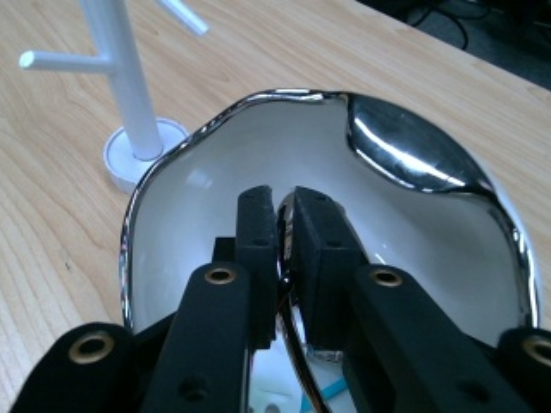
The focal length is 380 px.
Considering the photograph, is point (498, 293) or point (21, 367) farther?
point (21, 367)

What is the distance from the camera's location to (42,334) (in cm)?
18.6

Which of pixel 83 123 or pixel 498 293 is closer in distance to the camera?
pixel 498 293

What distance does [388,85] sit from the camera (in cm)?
30.6

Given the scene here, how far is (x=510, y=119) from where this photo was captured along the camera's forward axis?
0.288 metres

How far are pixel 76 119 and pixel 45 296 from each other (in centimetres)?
14.1

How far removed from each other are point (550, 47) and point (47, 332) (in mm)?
1802

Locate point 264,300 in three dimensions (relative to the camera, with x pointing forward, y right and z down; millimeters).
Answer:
(82, -3, 20)

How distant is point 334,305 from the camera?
81 mm

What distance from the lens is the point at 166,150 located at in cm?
24.1

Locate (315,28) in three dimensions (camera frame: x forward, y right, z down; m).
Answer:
(0.349, 0.037, -0.165)

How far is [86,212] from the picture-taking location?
0.751ft

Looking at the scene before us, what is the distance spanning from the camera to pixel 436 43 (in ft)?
1.111

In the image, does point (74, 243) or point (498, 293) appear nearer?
point (498, 293)

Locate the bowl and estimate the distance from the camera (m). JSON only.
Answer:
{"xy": [438, 172], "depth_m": 0.103}

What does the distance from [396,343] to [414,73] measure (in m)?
0.306

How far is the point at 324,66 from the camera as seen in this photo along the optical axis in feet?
1.043
